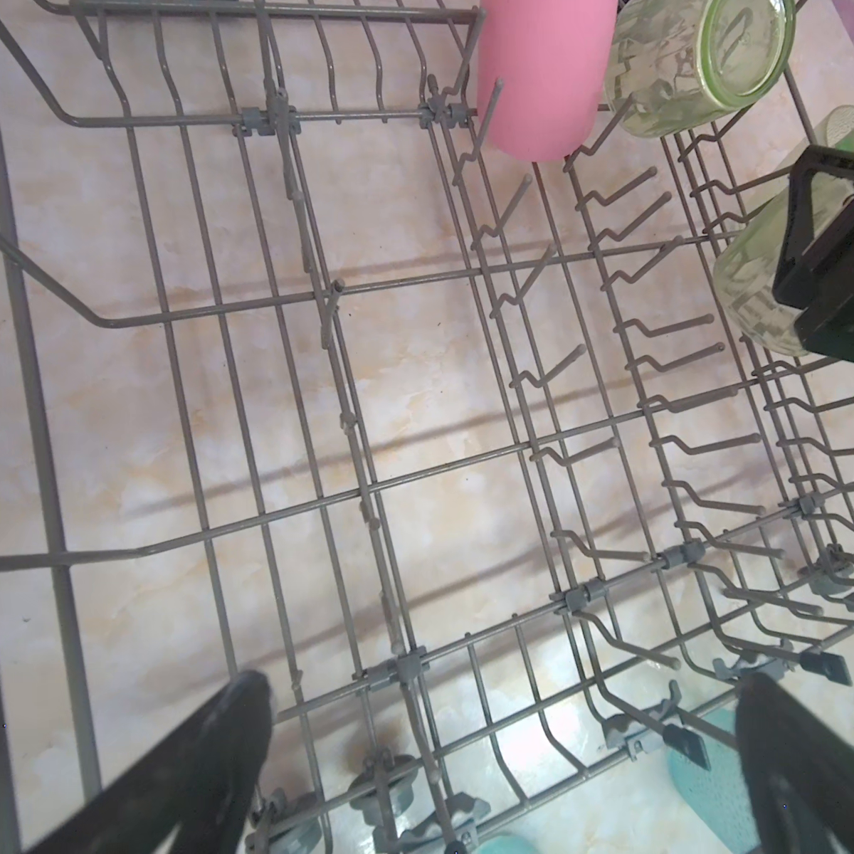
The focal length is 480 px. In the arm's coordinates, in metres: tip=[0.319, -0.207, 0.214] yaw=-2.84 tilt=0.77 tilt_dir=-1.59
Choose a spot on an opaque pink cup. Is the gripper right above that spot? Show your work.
Opaque pink cup: pixel (546, 40)
Going straight down, the gripper lands at: (394, 609)
Offset right in the image ≈ 0.049 m
Offset up in the image ≈ 0.260 m
Image right, in the arm's axes = (cos(yaw), sin(yaw)) = (cos(-2.84), sin(-2.84)) = (-0.955, -0.297)
Image up, in the arm's axes = (-sin(yaw), cos(yaw)) = (0.297, -0.955)
Move = offset right × image right + offset up × image up = 0.049 × (-0.955, -0.297) + 0.260 × (0.297, -0.955) = (0.030, -0.263) m
New position = tip + move = (0.319, -0.207) + (0.030, -0.263) = (0.349, -0.470) m
Length of the move = √(0.030² + (-0.263)²) = 0.265 m
Lined up (within 0.02 m)? 0.265 ≥ 0.02, so no
